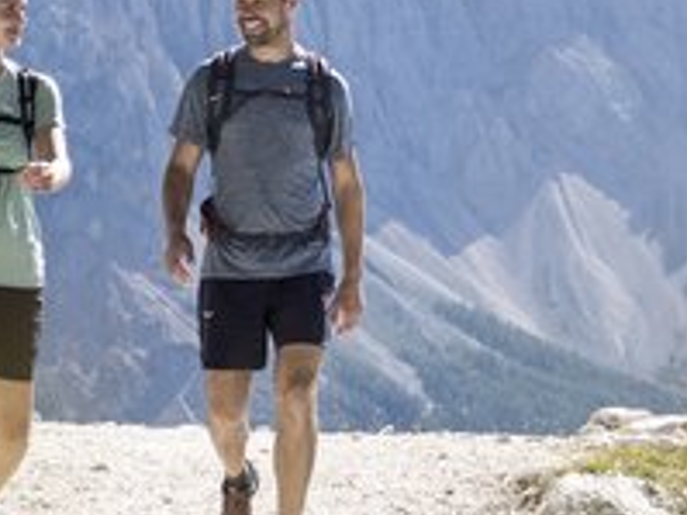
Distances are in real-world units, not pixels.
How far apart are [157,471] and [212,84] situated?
18.7 feet

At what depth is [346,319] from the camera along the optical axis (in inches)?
478

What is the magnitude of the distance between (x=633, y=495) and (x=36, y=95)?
6.22 metres

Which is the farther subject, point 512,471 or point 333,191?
point 512,471

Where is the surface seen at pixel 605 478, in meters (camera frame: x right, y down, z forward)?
(2.11, 1.77, 16.03)

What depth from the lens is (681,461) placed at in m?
17.4

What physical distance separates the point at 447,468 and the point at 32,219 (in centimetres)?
704

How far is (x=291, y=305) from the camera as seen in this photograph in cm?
1230

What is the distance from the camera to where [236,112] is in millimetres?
12384

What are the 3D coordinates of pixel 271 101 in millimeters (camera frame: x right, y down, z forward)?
(-436, -958, 12390)

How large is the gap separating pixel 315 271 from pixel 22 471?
17.0 ft

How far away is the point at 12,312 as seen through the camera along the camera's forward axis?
11641 mm

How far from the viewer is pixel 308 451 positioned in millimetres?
12586

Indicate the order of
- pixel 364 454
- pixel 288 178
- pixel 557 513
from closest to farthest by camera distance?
pixel 288 178 < pixel 557 513 < pixel 364 454

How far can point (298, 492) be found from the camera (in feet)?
41.5

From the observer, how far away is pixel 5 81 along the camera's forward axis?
1170cm

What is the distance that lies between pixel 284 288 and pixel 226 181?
29.7 inches

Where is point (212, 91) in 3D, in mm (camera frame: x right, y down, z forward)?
(-792, -1021, 12403)

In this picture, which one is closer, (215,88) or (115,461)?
(215,88)

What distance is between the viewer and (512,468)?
59.0ft

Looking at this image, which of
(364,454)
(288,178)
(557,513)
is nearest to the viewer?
(288,178)

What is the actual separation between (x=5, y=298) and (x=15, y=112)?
106 centimetres
